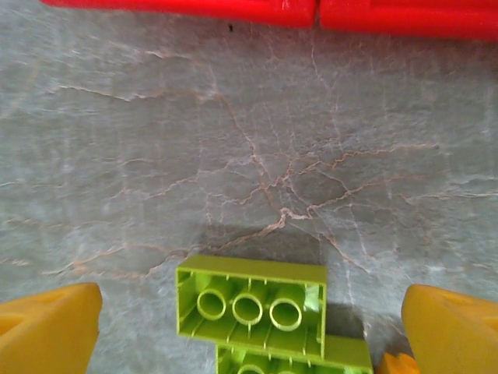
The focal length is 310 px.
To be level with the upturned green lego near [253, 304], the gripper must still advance 1.1 inches.
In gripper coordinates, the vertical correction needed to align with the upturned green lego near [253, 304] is 1.3 inches down.
